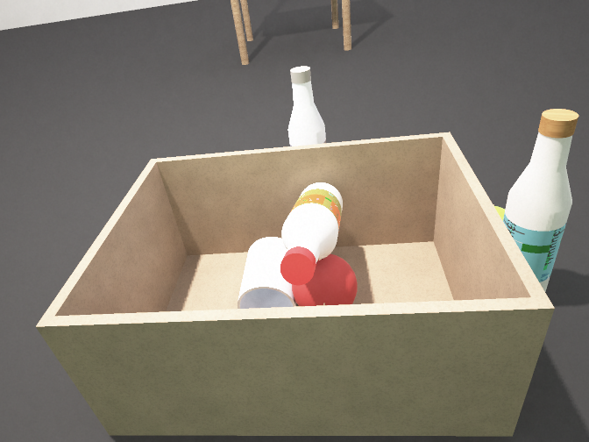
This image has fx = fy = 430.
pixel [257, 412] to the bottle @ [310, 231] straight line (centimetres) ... 17.9
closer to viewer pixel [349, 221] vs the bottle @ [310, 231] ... bottle @ [310, 231]
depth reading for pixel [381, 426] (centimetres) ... 40.8
